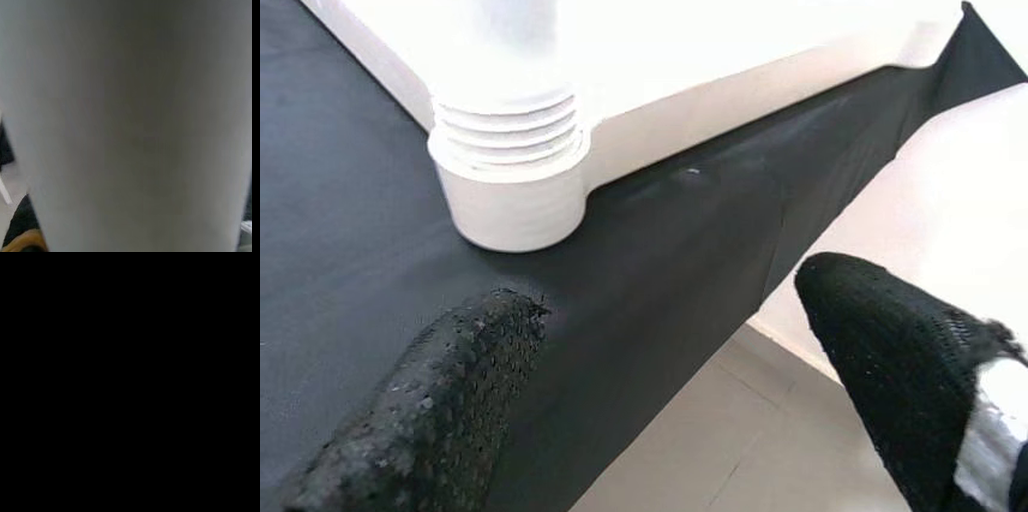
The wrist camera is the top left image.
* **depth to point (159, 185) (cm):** 6.3
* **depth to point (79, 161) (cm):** 6.0
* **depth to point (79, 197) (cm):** 6.5
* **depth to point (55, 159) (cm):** 6.2
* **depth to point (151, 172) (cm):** 6.1
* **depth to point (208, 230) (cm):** 7.2
